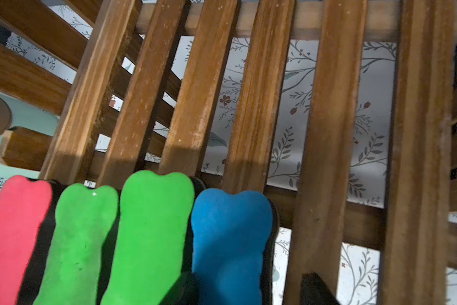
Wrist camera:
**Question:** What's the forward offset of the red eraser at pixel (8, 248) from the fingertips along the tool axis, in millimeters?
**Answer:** Approximately 23 mm

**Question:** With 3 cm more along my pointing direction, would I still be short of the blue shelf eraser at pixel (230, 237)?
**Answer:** No

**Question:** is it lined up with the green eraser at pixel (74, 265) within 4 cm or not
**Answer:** No

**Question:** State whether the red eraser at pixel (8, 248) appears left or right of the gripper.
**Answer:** Left

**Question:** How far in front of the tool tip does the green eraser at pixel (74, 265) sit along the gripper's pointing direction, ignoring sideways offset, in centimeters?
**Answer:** Approximately 1.3 cm

